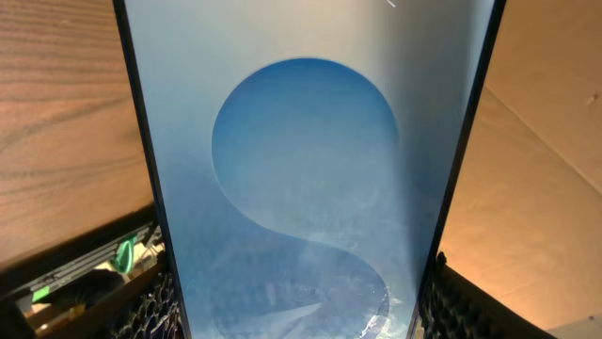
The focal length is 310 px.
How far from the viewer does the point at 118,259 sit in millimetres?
390

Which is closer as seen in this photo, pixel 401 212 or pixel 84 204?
pixel 401 212

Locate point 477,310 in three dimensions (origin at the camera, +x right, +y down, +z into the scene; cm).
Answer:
(4.2, 3.4, 7.3)

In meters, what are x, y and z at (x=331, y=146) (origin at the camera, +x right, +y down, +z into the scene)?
(0.007, -0.006, 0.073)

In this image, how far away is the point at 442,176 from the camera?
77mm

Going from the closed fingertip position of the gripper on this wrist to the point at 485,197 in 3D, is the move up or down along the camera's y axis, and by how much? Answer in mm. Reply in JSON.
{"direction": "down", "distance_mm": 39}

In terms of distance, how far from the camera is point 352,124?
71mm

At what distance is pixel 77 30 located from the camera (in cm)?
15.2

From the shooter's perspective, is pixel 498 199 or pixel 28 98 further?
pixel 498 199

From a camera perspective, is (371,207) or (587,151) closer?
(371,207)

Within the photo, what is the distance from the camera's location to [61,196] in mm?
249

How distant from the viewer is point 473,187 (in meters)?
0.82

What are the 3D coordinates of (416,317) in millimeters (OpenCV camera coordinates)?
(35, 46, 94)

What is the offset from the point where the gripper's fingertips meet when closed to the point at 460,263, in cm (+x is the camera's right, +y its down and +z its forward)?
(46.2, 23.8, 79.4)

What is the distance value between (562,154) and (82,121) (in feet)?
2.99

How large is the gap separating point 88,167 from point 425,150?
0.27 m

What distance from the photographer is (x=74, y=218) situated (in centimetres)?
29.1

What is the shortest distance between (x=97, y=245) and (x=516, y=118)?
0.87 metres

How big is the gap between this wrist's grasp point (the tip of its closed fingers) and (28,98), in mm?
176

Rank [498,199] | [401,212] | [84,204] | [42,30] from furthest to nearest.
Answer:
[498,199]
[84,204]
[42,30]
[401,212]

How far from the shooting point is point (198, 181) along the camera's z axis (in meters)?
0.07

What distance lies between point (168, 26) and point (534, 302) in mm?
1082

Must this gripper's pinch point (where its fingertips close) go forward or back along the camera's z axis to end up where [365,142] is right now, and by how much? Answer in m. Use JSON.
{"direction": "back", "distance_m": 0.022}

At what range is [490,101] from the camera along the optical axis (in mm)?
749

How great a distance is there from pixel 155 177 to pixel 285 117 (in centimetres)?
3.5

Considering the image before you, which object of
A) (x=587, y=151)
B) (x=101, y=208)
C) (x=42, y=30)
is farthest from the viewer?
(x=587, y=151)

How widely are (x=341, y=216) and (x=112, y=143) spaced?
23.2 centimetres
